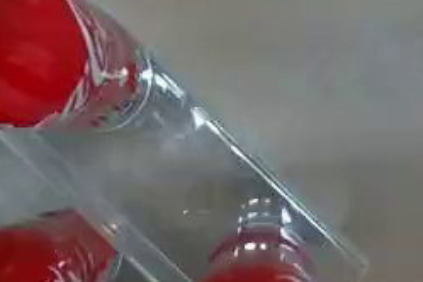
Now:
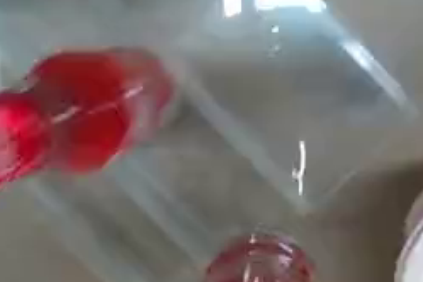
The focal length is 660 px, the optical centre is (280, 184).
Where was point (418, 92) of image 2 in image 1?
[372, 232]
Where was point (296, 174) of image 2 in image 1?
out of view
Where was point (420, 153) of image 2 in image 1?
out of view
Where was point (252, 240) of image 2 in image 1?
out of view
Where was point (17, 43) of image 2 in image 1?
out of view
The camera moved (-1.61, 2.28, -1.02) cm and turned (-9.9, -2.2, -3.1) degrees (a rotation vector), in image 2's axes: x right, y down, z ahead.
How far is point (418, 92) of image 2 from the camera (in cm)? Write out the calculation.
Same point in image 1: (372, 232)
Lens distortion: small
Corrected for the turn = (372, 232) rotated by (9.9, 2.2, 3.1) degrees = (399, 123)
Disparity in y = 123 − 92 = 31 px
Pixels from centre = 123 − 184 = -61 px
Depth = (focal length × move down − pixels from centre × move ahead) / disparity = (660 × 2.28 − (-61) × (-1.02)) / 31 = (1504.8 − 62.22) / 31 = 1442.58 / 31 = 46.5 cm
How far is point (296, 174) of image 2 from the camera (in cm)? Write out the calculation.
Same point in image 1: out of view, so can't triangulate
Depth by eye ≈ 48.2 cm
